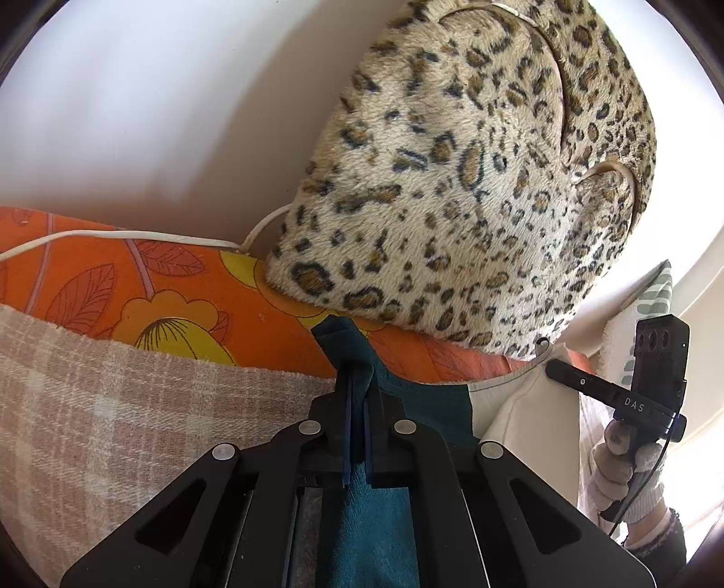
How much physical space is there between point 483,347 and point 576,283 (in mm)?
143

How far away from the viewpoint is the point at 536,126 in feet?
0.46

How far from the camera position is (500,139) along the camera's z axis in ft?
0.47

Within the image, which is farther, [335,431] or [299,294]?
[299,294]

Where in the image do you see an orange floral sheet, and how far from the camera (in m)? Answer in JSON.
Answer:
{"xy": [180, 281], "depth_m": 0.144}

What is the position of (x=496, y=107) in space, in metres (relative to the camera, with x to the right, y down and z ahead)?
(0.088, -0.122, 0.128)

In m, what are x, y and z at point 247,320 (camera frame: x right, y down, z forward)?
(-0.064, 0.012, 0.154)

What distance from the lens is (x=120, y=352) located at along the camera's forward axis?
98 millimetres

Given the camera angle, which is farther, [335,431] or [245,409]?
[245,409]

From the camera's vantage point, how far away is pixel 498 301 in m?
0.22

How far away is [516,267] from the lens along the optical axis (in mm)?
212

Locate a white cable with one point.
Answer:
[113,234]

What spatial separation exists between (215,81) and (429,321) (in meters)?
0.25

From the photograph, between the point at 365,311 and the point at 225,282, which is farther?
the point at 365,311

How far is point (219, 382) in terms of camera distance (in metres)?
0.12

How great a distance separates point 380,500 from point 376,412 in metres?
0.06

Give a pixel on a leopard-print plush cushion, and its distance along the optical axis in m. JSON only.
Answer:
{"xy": [452, 180], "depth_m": 0.156}

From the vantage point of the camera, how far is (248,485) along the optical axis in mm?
63

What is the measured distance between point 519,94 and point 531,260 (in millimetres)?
143

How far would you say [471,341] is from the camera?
23.4 centimetres
